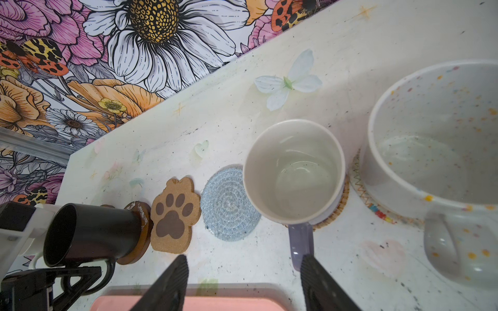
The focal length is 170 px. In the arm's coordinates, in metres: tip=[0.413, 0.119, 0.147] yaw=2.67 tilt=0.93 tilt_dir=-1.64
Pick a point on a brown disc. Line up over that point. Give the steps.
Brown disc: at (144, 228)
Where the gripper would land: (298, 247)
Offset right in the picture ≈ -0.269 m
Offset up in the picture ≈ 0.020 m
Picture right, in the arm's axes = (cos(yaw), sin(yaw)) = (cos(2.67), sin(2.67)) = (-0.891, 0.454)
Picture up, in the arm's axes = (-sin(yaw), cos(yaw)) = (-0.454, -0.891)
Move = offset right * picture right + offset up * picture up = -0.269 * (-0.891, 0.454) + 0.020 * (-0.454, -0.891) = (0.231, -0.140) m
New position = tip + move = (0.413, 0.119) + (0.231, -0.140) = (0.644, -0.021) m
Length of the move = sqrt(0.231^2 + (-0.140)^2) = 0.270 m
Lined up already (within 0.02 m)? 0.270 >= 0.02, so no
